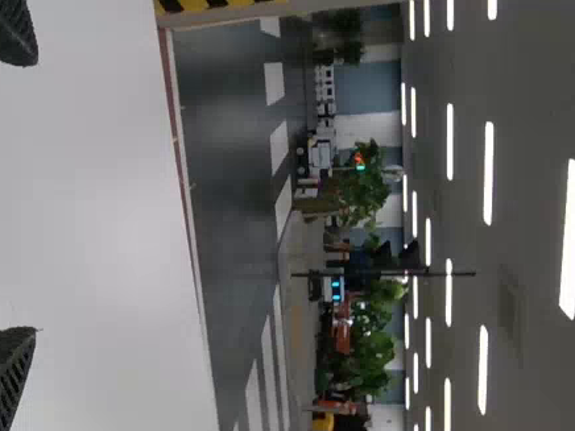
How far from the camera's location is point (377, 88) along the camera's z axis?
10.39m

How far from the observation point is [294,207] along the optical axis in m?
8.95

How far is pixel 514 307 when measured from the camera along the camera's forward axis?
5648mm

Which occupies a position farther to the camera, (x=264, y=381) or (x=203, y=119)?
(x=264, y=381)

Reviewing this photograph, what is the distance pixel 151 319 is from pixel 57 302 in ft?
0.59

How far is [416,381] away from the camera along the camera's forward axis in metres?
9.30

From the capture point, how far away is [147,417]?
1.699 ft

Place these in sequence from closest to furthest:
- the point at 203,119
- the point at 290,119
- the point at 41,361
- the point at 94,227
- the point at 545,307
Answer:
the point at 41,361
the point at 94,227
the point at 203,119
the point at 545,307
the point at 290,119

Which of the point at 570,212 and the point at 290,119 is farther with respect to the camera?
the point at 290,119

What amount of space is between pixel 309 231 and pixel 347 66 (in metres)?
3.45

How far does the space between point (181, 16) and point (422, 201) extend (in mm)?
8304

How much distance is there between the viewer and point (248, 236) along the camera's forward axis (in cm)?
519.7

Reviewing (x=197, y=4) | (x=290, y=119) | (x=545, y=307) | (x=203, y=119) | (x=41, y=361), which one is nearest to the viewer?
(x=41, y=361)

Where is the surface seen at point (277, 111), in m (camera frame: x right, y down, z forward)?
(-0.150, -1.501, 7.416)

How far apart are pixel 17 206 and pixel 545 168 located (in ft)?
16.49

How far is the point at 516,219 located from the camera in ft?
18.07

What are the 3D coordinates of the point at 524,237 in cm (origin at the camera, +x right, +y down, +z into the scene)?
(232.2, 21.6, 531.3)

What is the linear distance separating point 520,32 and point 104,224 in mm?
5541

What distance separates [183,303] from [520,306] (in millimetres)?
5508

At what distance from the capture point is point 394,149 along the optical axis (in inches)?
422.64

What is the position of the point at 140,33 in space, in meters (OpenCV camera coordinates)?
(-0.153, -0.189, 0.520)

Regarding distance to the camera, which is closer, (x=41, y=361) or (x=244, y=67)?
(x=41, y=361)

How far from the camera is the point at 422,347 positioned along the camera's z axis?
9496 mm
